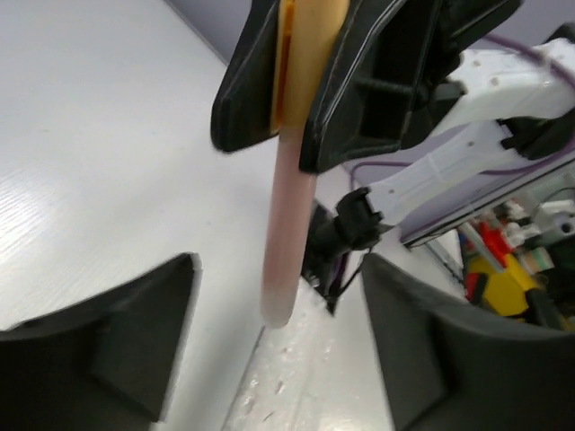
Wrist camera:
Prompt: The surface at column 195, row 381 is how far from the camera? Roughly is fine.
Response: About 37 centimeters.

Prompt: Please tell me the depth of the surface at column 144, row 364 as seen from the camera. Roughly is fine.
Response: About 10 centimeters.

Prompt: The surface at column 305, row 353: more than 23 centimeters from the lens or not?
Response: Yep.

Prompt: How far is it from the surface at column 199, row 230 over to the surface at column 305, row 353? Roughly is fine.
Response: About 23 centimeters.

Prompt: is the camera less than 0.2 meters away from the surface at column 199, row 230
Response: Nope.

